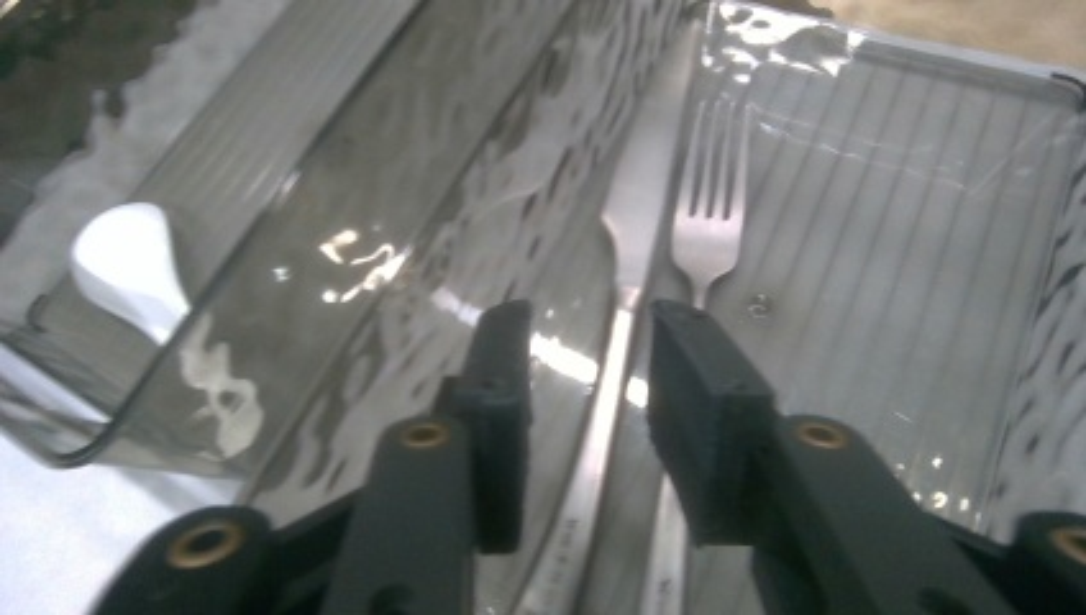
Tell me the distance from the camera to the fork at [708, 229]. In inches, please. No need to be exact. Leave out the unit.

8

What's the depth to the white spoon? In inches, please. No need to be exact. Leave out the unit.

8

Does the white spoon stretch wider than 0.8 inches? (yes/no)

Yes.

